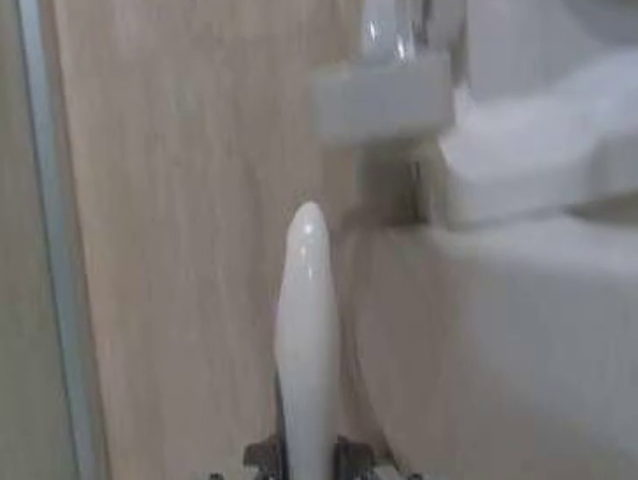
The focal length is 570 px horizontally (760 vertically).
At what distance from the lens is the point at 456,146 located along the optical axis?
387 mm

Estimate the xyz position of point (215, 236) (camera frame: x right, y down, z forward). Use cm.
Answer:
(-13.5, -0.2, 72.2)

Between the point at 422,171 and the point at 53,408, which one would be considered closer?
the point at 422,171

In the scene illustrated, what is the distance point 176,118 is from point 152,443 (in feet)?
1.03

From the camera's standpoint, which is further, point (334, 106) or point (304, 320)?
point (334, 106)

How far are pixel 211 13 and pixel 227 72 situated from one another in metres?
0.06

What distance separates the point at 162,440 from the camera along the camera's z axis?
27.93 inches

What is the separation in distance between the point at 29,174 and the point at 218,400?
308mm

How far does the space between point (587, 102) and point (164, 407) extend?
543 mm

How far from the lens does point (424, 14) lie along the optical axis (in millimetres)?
420

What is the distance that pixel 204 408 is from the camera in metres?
0.71

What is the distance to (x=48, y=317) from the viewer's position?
66.6 cm

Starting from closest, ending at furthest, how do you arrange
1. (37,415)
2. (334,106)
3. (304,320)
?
1. (304,320)
2. (334,106)
3. (37,415)

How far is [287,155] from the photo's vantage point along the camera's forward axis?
0.73m

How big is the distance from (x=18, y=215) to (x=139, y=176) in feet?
0.49

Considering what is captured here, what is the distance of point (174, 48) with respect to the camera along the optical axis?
0.73 metres

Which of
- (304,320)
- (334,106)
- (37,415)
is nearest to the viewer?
(304,320)

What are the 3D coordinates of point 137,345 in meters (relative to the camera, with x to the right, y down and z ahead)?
(-0.235, 0.102, 0.715)

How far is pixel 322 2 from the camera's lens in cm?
73.2

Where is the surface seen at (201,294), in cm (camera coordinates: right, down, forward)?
(-15.3, 5.3, 71.9)

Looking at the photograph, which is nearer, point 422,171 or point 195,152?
point 422,171

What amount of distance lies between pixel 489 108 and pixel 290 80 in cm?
36.6

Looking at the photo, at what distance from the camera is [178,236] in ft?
2.37
